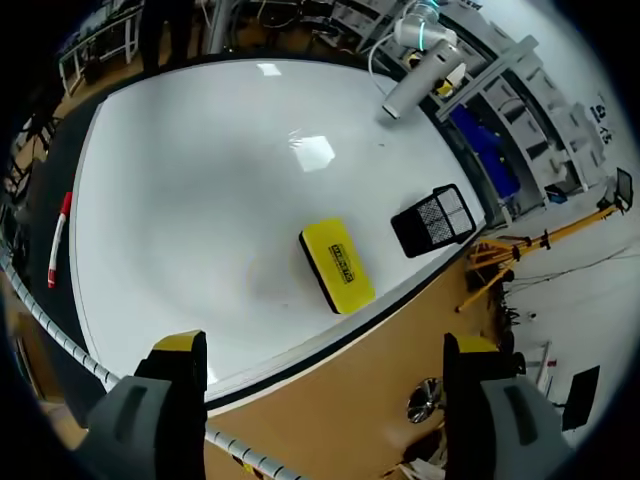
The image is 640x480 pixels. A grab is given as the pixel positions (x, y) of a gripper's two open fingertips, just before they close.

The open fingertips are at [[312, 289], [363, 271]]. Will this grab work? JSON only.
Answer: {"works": true}

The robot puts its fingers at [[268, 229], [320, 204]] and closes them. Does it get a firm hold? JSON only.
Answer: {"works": false, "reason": "misses"}

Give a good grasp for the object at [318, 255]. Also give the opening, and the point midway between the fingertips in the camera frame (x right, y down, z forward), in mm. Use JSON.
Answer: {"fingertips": [[308, 294], [365, 263]], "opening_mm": 87, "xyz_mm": [16, 40, 252]}

